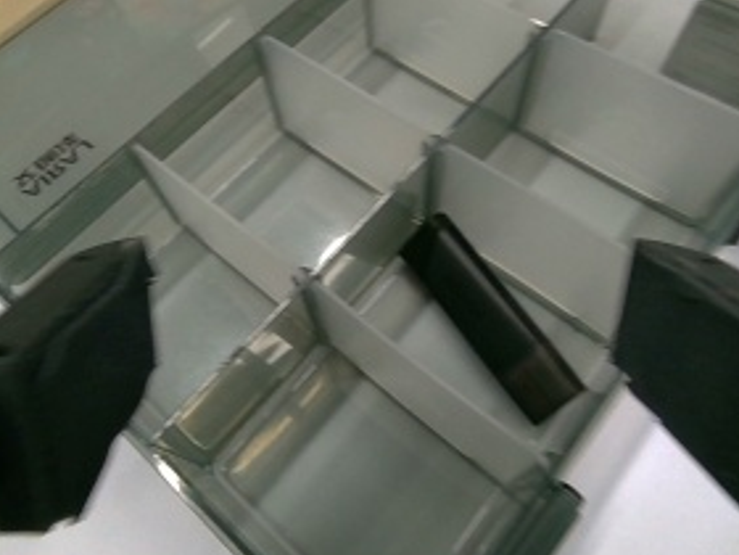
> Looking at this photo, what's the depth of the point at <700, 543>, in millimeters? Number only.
139
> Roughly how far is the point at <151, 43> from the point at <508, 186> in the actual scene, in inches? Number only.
6.5
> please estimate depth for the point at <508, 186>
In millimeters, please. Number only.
137
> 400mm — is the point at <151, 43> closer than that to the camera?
Yes
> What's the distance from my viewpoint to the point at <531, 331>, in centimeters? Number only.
14.6
